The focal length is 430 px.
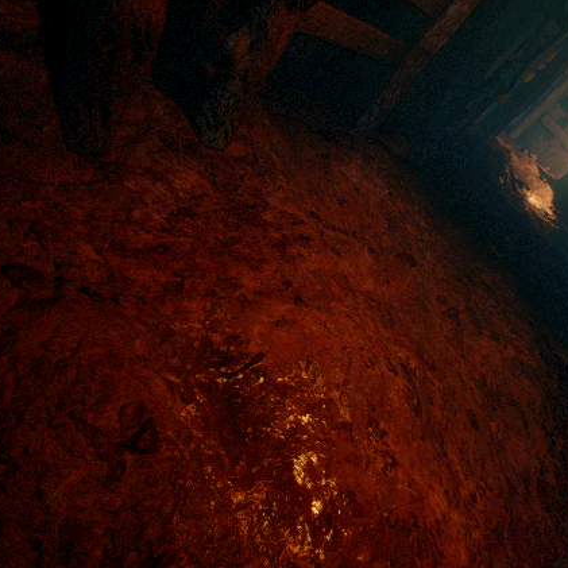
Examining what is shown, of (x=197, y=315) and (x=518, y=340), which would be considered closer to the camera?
(x=197, y=315)

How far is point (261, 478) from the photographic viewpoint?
1858 millimetres

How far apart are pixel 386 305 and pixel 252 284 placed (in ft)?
5.07

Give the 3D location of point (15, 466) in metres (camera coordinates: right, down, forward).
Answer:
(-0.88, 0.60, 1.34)

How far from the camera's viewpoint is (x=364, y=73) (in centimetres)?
600

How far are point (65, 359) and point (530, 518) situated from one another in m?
3.26

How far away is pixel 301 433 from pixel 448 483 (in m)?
1.14

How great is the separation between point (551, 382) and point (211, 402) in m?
3.87

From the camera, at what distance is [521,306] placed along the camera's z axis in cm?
515

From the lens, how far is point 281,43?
3.03 metres

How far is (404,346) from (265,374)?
151cm

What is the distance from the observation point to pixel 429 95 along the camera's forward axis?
6696 millimetres

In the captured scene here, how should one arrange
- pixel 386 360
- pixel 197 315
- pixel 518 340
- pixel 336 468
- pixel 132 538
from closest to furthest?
pixel 132 538 < pixel 336 468 < pixel 197 315 < pixel 386 360 < pixel 518 340

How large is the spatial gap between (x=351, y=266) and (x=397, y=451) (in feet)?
5.88

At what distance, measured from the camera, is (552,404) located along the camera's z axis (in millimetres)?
4234

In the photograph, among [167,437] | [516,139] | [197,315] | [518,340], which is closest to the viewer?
[167,437]

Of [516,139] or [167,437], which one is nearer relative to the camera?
[167,437]

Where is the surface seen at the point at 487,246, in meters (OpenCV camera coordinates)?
(2.78, -0.48, 6.03)

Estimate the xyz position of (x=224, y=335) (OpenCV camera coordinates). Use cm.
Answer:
(-32, 29, 234)

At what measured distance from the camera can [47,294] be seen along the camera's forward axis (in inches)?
71.2

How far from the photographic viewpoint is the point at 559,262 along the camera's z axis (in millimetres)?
8189

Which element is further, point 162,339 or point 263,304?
point 263,304

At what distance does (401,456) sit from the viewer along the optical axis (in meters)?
2.32
